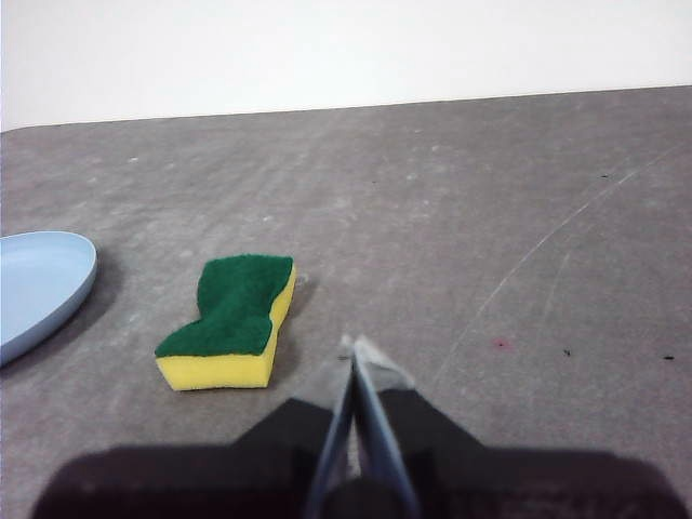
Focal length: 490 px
For this image, determine the depth of point x=250, y=334. Reply in plain English.
The depth of point x=250, y=334 is 29.1 cm.
For this image, determine the depth of point x=5, y=461. Reply in plain English.
The depth of point x=5, y=461 is 27.3 cm.
For this image, determine the depth of point x=469, y=218. Reply in plain English.
The depth of point x=469, y=218 is 43.7 cm.
For this image, determine the depth of point x=478, y=302. Reply in plain English.
The depth of point x=478, y=302 is 33.7 cm.
For this image, determine the depth of point x=665, y=16. Reply in plain English.
The depth of point x=665, y=16 is 63.8 cm.
